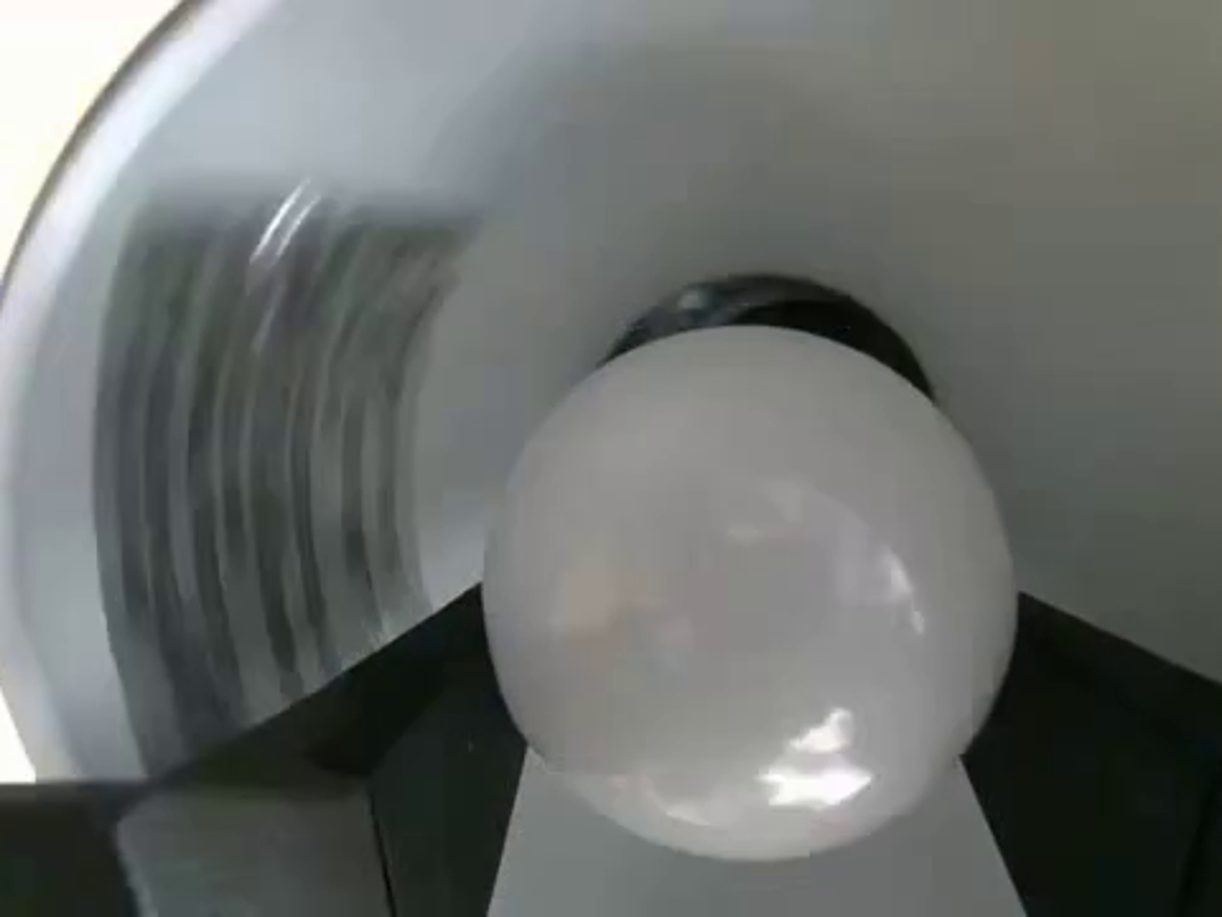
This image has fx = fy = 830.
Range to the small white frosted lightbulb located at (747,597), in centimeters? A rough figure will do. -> 8 centimeters
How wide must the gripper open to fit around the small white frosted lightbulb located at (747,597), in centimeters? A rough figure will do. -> 5 centimeters
